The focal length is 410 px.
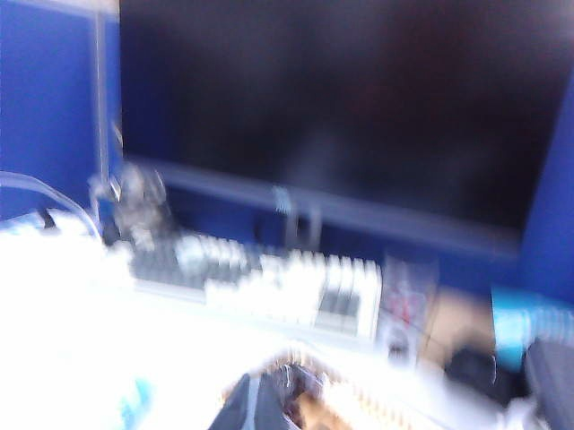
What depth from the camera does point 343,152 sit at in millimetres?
529

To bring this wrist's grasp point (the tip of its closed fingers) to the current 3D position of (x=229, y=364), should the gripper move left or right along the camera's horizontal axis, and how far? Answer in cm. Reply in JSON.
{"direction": "left", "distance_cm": 6.6}

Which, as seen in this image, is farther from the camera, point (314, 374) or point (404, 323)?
point (404, 323)

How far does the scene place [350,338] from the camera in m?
0.516

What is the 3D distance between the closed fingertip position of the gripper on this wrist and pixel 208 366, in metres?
0.418

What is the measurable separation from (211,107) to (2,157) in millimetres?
417

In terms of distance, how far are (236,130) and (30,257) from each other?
41.5 centimetres

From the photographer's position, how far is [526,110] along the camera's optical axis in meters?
0.430

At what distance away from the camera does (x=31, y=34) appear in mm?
711

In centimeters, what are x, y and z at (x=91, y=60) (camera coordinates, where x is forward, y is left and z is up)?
(79.8, 39.0, 29.9)

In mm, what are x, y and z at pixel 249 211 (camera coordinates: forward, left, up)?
(770, 80, 4)

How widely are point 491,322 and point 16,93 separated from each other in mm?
862

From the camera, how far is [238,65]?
0.564m

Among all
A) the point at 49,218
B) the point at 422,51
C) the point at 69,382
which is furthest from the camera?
the point at 49,218

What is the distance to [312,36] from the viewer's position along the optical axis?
0.510 m

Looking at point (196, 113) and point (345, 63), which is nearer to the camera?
point (345, 63)

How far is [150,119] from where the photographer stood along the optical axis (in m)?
0.653

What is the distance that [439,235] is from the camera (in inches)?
19.84

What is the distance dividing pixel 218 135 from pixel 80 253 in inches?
12.52

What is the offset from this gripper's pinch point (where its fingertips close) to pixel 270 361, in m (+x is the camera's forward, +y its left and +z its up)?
(0.371, 0.016, -0.132)

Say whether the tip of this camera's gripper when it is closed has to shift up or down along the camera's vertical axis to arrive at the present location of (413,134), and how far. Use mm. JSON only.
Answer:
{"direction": "up", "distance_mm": 131}

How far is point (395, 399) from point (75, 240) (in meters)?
0.592

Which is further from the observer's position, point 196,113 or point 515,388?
point 196,113

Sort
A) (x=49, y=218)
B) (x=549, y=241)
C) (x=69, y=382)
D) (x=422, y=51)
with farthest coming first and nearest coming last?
(x=49, y=218), (x=549, y=241), (x=422, y=51), (x=69, y=382)

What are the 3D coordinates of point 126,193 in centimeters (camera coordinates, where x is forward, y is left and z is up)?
(71.6, 29.1, 3.5)

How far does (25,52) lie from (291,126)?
517mm

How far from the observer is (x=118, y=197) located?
0.722 m
